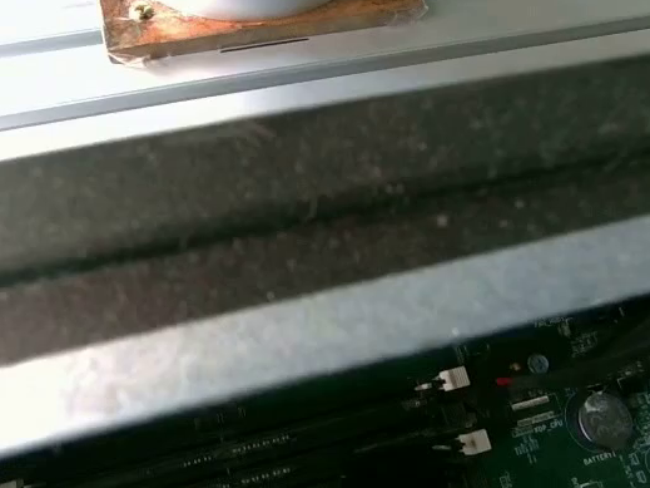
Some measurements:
How far back from the lens is the surface at [385, 434]? In inches, please. Just the number.

6.5

Which object lies further away from the lens, the surface at [316, 26] or the surface at [355, 159]?

surface at [316, 26]

how much behind the surface at [103, 274] is the surface at [198, 452]
In inches, please. Just the number.

4.9

Check whether the surface at [614, 35] lies at a greater depth than the surface at [60, 134]. Answer yes or no.

yes

Could you work out the distance between the surface at [355, 159] and the surface at [614, 35]? In inches, please. Just the number.

12.2

